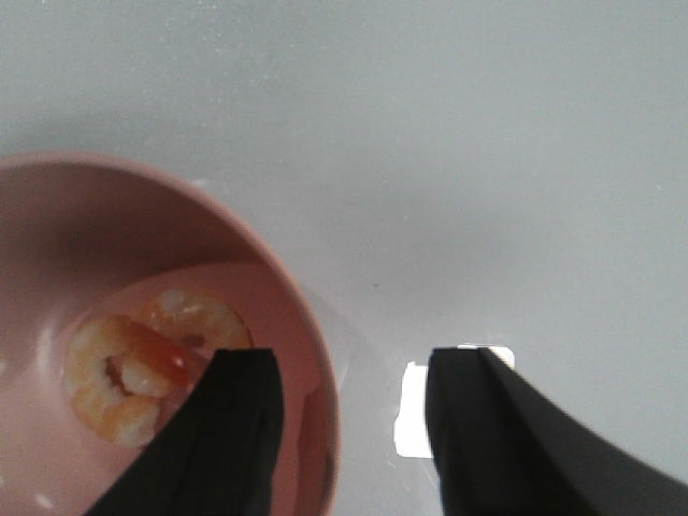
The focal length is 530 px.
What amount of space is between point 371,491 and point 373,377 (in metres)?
0.042

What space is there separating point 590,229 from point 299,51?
0.121 meters

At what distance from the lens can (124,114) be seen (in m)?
0.192

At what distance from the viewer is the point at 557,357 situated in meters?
0.191

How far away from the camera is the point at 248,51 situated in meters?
0.189

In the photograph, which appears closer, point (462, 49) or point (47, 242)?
point (47, 242)

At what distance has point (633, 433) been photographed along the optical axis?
19.2cm

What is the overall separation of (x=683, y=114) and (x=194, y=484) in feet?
0.641

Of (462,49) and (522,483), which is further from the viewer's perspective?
(462,49)

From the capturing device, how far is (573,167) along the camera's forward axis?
188 mm

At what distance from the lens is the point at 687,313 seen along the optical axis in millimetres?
189

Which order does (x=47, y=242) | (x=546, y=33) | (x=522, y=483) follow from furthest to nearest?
(x=546, y=33) → (x=47, y=242) → (x=522, y=483)

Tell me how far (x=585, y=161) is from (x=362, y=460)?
0.134 meters

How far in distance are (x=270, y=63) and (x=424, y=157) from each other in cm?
6.4

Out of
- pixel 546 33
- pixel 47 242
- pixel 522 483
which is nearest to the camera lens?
pixel 522 483

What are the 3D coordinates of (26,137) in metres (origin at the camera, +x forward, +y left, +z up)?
(0.193, 0.114, 0.039)

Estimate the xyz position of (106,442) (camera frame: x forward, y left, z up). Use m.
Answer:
(0.186, 0.081, -0.069)

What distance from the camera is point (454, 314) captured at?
0.629 ft

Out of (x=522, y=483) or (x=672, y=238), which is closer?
(x=522, y=483)

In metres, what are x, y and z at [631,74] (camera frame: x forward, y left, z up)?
(0.186, -0.101, 0.060)

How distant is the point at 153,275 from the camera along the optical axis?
0.182 metres

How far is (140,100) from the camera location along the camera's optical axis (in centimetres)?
19.1

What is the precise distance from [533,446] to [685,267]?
146 mm
